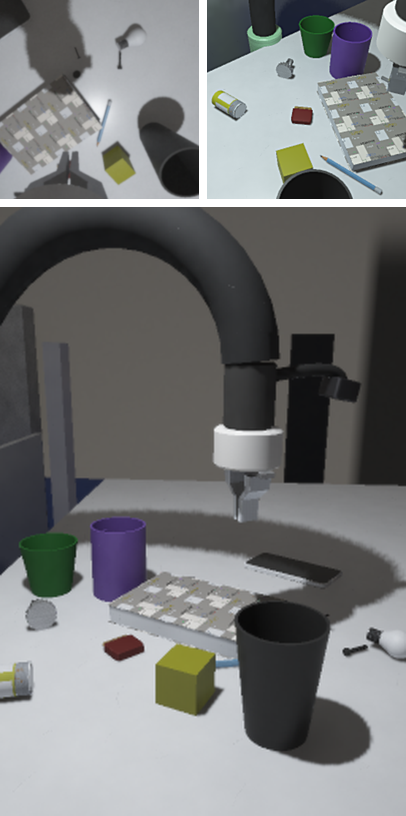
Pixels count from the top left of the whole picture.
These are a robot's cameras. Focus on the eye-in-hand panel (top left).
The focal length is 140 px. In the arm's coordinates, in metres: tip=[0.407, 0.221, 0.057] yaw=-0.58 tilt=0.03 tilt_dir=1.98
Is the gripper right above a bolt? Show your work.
Bolt: pixel (120, 62)
Where the gripper would land: (78, 116)
Error right in the picture ≈ 0.085 m
Error up in the picture ≈ 0.106 m
Picture right, in the arm's axes = (cos(yaw), sin(yaw)) = (cos(-0.58), sin(-0.58)) = (0.836, -0.548)
Picture up, in the arm's axes = (-sin(yaw), cos(yaw)) = (0.548, 0.836)
Move = error right · picture right + error up · picture up = 0.085 · (0.836, -0.548) + 0.106 · (0.548, 0.836) = (0.129, 0.042) m
Goal = tip + move = (0.407, 0.221) + (0.129, 0.042) = (0.536, 0.263) m
Length of the move = √(0.129² + 0.042²) = 0.136 m
Lined up (within 0.02 m)? 0.136 ≥ 0.02, so no
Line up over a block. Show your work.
Block: pixel (118, 165)
Where the gripper would land: (78, 116)
Error right in the picture ≈ 0.079 m
Error up in the picture ≈ -0.097 m
Picture right, in the arm's axes = (cos(yaw), sin(yaw)) = (cos(-0.58), sin(-0.58)) = (0.836, -0.548)
Picture up, in the arm's axes = (-sin(yaw), cos(yaw)) = (0.548, 0.836)
Move = error right · picture right + error up · picture up = 0.079 · (0.836, -0.548) + (-0.097) · (0.548, 0.836) = (0.013, -0.124) m
Goal = tip + move = (0.407, 0.221) + (0.013, -0.124) = (0.420, 0.097) m
Length of the move = √(0.013² + (-0.124)²) = 0.125 m
Lined up before moving (within 0.02 m)? 0.125 ≥ 0.02, so no
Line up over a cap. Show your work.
Cap: pixel (76, 74)
Where the gripper would land: (78, 116)
Error right in the picture ≈ -0.001 m
Error up in the picture ≈ 0.084 m
Picture right, in the arm's axes = (cos(yaw), sin(yaw)) = (cos(-0.58), sin(-0.58)) = (0.836, -0.548)
Picture up, in the arm's axes = (-sin(yaw), cos(yaw)) = (0.548, 0.836)
Move = error right · picture right + error up · picture up = -0.001 · (0.836, -0.548) + 0.084 · (0.548, 0.836) = (0.045, 0.071) m
Goal = tip + move = (0.407, 0.221) + (0.045, 0.071) = (0.452, 0.292) m
Length of the move = √(0.045² + 0.071²) = 0.084 m
Lined up before moving (within 0.02 m)? 0.084 ≥ 0.02, so no
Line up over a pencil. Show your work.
Pencil: pixel (104, 122)
Where the gripper would land: (78, 116)
Error right in the picture ≈ 0.055 m
Error up in the picture ≈ -0.022 m
Picture right, in the arm's axes = (cos(yaw), sin(yaw)) = (cos(-0.58), sin(-0.58)) = (0.836, -0.548)
Picture up, in the arm's axes = (-sin(yaw), cos(yaw)) = (0.548, 0.836)
Move = error right · picture right + error up · picture up = 0.055 · (0.836, -0.548) + (-0.022) · (0.548, 0.836) = (0.034, -0.049) m
Goal = tip + move = (0.407, 0.221) + (0.034, -0.049) = (0.441, 0.172) m
Length of the move = √(0.034² + (-0.049)²) = 0.060 m
Lined up before moving (within 0.02 m)? 0.060 ≥ 0.02, so no
